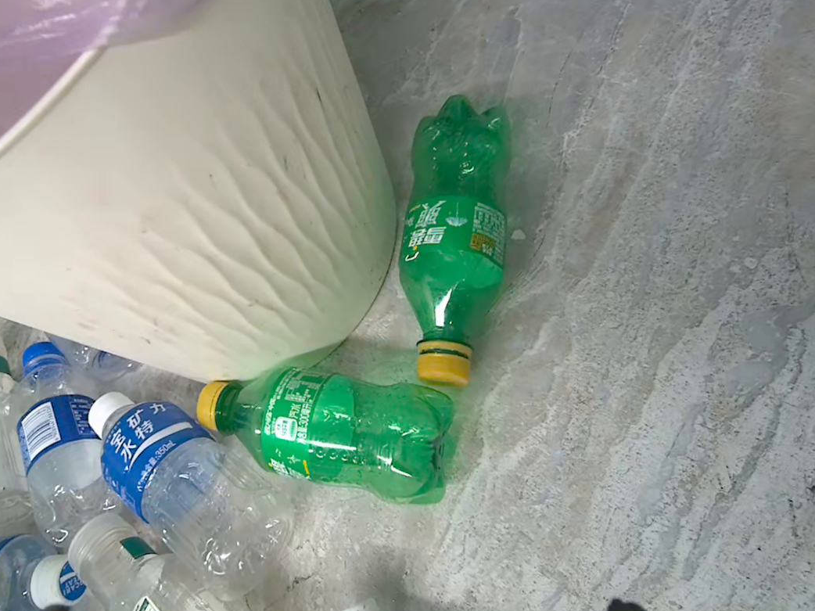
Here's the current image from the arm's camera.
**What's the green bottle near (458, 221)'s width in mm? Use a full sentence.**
To grasp the green bottle near (458, 221), the gripper must open about 57 mm.

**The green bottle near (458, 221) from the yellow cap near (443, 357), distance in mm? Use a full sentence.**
The distance from the green bottle near (458, 221) to the yellow cap near (443, 357) is 72 mm.

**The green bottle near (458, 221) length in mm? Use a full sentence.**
Physically, the green bottle near (458, 221) is about 159 mm in length.

